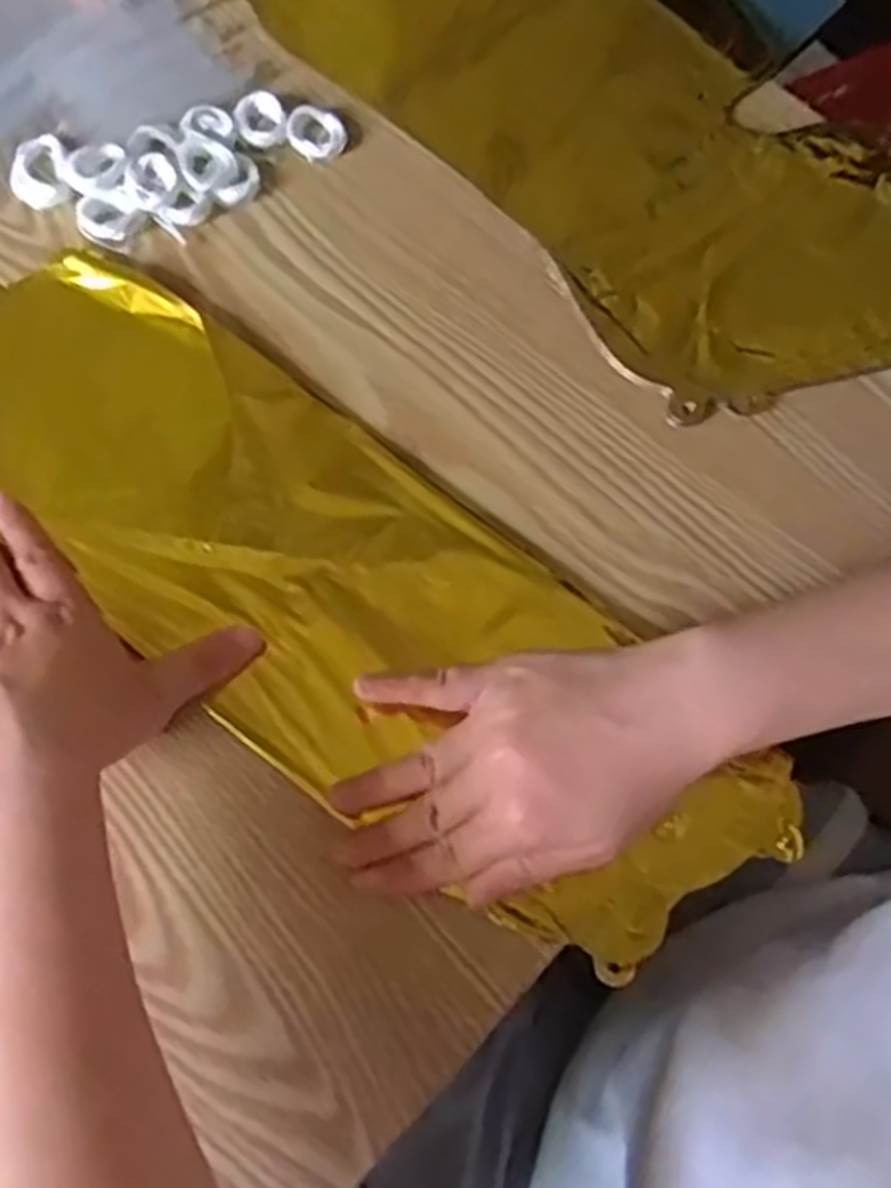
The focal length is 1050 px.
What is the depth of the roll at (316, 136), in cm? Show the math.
Opposite edges: (285, 133), (348, 133)
Real size ≈ 3.0 cm
Apparent size = 348 - 285 = 63 px
Depth = focal length × real size / apparent size = 1050 × 3.0 / 63 = 50.0 cm
